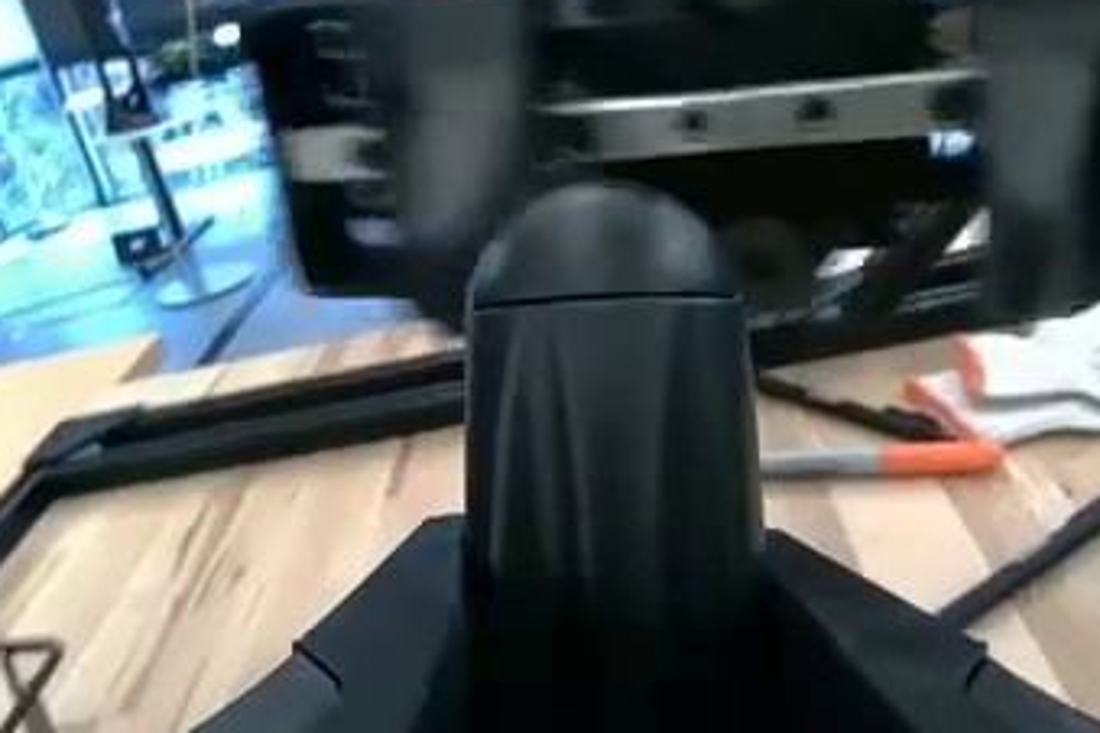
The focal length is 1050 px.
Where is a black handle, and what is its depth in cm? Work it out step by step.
Pixel: (598, 494)
Opposite edges: (465, 577), (760, 574)
Size in pixels = sqrt((760 - 465)^2 + (577 - 574)^2) = 295 px
True size ≈ 2.6 cm
Distance = focal length * true size / size in pixels = 1050 * 2.6 / 295 = 9.3 cm
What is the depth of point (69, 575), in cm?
56.1
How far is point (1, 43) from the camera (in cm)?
395.1
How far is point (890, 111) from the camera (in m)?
0.169
